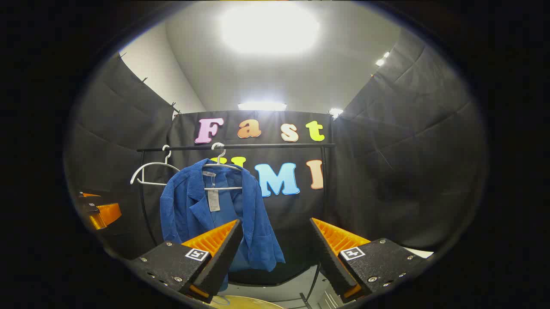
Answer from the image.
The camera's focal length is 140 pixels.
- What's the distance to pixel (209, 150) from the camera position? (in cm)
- It's about 113.5 centimetres away.
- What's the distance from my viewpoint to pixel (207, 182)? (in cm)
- 43.6 centimetres, roughly.
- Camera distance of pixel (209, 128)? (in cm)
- It's about 121.8 centimetres away.
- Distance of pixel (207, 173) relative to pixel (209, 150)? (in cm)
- Just about 79.4 centimetres.
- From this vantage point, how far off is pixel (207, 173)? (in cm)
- Its depth is about 44.0 centimetres.
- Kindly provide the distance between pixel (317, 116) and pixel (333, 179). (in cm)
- It comes to 82.3 centimetres.
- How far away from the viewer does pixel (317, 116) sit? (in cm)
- Somewhere near 145.9 centimetres.
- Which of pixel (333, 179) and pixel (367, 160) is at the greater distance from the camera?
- That's pixel (333, 179).
